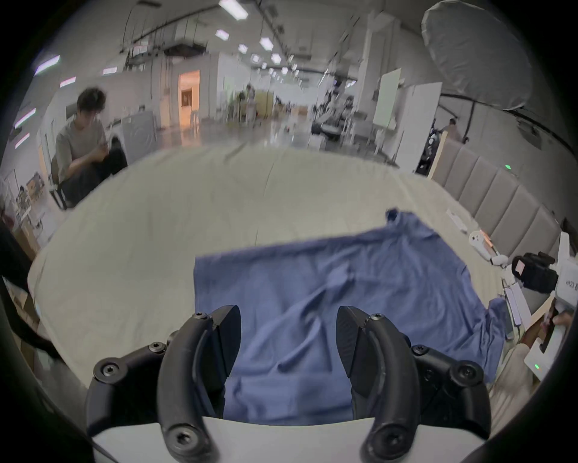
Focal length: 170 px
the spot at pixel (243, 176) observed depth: 687 millimeters
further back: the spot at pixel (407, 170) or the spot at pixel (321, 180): the spot at pixel (407, 170)
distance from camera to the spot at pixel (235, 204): 498 millimeters
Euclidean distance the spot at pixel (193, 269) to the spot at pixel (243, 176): 496 millimeters
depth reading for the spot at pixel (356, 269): 314 millimeters
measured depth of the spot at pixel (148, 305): 225 millimeters
